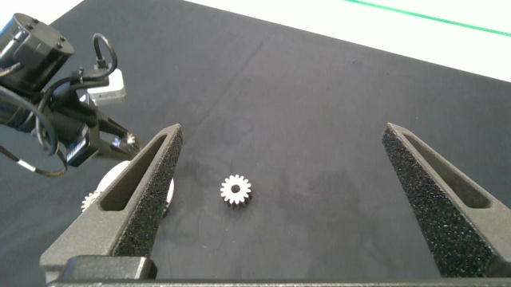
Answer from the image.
- Tell me how wide the smaller gear at (236, 192) is.
- 0.051 meters
- Estimate depth: the smaller gear at (236, 192).
- 0.452 meters
